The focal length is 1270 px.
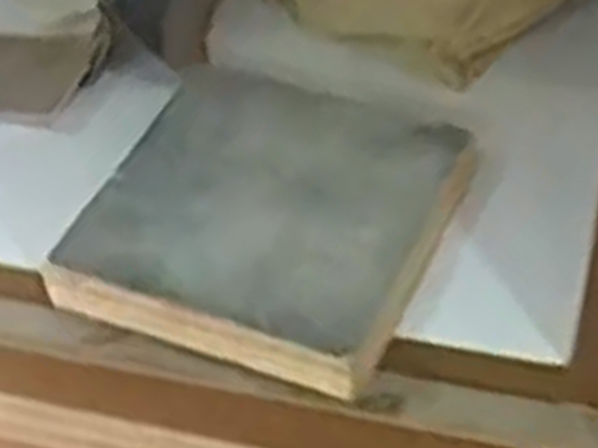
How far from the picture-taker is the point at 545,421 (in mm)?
403

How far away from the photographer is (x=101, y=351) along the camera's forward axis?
0.441 metres

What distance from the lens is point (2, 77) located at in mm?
521

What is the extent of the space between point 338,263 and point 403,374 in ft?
0.143

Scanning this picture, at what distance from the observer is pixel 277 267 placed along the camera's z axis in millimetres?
408

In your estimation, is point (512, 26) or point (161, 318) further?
point (512, 26)

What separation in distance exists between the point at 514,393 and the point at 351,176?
0.094 m

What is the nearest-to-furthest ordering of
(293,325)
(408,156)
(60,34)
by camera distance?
(293,325), (408,156), (60,34)

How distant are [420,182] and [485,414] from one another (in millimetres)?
82

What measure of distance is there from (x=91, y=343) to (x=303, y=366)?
8.9 cm

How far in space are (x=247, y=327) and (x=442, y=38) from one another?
0.511 feet

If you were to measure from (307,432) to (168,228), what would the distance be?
0.298 ft

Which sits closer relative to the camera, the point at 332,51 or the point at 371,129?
the point at 371,129

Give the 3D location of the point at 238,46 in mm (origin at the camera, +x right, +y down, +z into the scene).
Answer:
(-26, -75, 549)

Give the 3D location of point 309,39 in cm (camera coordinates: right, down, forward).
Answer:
(0.4, -7.5, 53.0)

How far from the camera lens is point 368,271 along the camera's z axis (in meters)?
0.404

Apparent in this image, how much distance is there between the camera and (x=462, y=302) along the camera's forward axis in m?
0.423

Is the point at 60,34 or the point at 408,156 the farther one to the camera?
the point at 60,34

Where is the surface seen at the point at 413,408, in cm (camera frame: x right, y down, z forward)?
(3.8, 6.0, 41.3)

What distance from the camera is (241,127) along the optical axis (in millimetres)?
460

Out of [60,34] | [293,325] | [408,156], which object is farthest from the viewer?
[60,34]

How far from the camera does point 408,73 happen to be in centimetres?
51.1

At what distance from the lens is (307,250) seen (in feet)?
1.349
